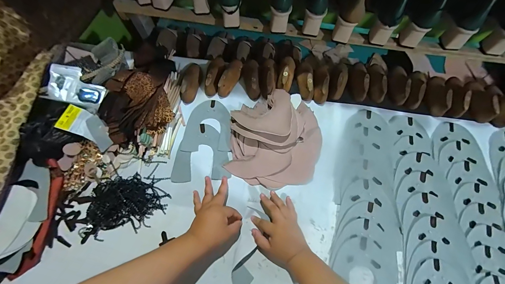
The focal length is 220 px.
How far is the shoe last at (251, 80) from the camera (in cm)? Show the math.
Edges: (250, 59), (252, 100)
Real span ≈ 12.7 cm
Span in the image = √((252 - 250)² + (100 - 59)²) = 41 px
Distance from the camera = focal length · real span / span in the image = 220 · 12.7 / 41 = 68.1 cm
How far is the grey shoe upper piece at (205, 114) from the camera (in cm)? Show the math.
Edges: (218, 101), (218, 150)
Real span ≈ 14.2 cm
Span in the image = 150 - 101 = 49 px
Distance from the camera = focal length · real span / span in the image = 220 · 14.2 / 49 = 63.8 cm
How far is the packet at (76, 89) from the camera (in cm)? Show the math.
Edges: (47, 76), (107, 92)
Real span ≈ 17.2 cm
Span in the image = √((107 - 47)² + (92 - 76)²) = 62 px
Distance from the camera = focal length · real span / span in the image = 220 · 17.2 / 62 = 61.0 cm
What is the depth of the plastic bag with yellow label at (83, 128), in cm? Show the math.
Edges: (61, 115), (113, 143)
Real span ≈ 15.5 cm
Span in the image = √((113 - 61)² + (143 - 115)²) = 59 px
Distance from the camera = focal length · real span / span in the image = 220 · 15.5 / 59 = 57.8 cm
